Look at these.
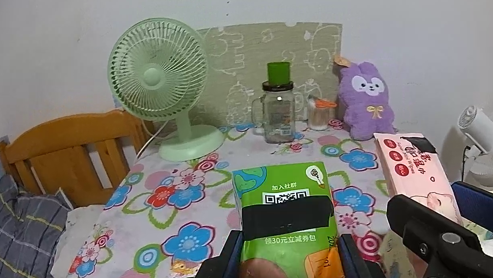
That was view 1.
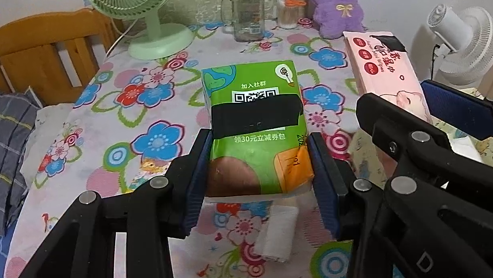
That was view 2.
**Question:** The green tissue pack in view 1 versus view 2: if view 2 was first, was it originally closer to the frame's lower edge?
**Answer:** no

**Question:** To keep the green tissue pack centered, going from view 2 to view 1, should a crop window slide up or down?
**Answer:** down

